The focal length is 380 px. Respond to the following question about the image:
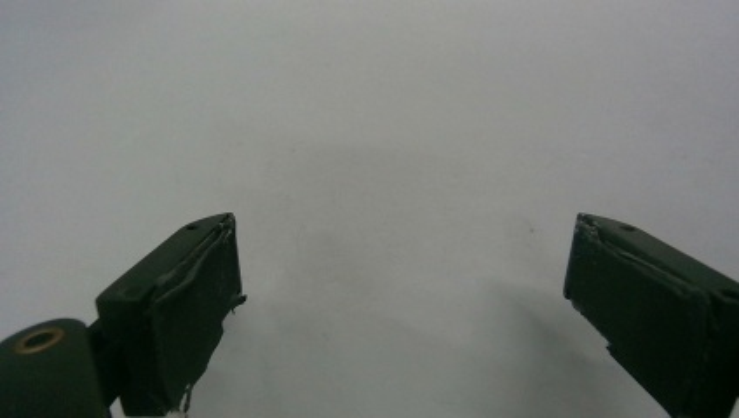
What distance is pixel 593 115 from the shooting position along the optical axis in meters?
0.16

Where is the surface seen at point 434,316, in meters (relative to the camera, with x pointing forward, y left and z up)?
(0.116, -0.020, -0.033)

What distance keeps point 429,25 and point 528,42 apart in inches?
2.01

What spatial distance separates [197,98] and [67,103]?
5.7cm

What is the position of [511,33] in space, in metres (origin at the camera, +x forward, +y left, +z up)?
(0.194, -0.073, 0.090)

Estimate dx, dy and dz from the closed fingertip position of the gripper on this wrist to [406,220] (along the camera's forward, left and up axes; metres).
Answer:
(0.022, -0.005, 0.002)

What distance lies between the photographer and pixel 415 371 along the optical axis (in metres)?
0.11

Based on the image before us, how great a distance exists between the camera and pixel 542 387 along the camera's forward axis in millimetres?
105

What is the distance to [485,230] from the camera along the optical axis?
0.432 feet

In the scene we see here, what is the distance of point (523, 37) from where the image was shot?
0.630 feet

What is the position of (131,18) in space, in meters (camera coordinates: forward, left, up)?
(0.205, 0.129, 0.104)

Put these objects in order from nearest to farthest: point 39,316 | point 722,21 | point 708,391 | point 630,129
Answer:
point 708,391 → point 39,316 → point 630,129 → point 722,21

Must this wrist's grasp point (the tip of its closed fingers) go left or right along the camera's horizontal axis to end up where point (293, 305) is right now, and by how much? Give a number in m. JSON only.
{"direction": "left", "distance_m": 0.032}

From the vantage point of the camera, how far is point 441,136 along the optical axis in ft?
0.51

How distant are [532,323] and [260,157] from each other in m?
0.11

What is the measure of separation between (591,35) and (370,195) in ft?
0.50

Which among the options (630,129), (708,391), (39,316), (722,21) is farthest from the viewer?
(722,21)

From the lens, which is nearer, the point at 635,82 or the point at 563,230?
the point at 563,230

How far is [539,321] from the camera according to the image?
0.378 feet

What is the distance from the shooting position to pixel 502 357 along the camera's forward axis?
110 mm

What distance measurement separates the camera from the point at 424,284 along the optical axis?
0.398 feet

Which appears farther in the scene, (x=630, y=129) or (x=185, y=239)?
(x=630, y=129)

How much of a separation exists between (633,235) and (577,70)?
129 mm

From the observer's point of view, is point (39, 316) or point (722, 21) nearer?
point (39, 316)

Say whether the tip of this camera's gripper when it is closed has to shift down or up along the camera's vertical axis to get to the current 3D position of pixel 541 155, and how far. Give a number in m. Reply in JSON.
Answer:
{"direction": "up", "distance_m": 0.027}

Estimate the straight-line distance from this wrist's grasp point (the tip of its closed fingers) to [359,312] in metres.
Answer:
0.03
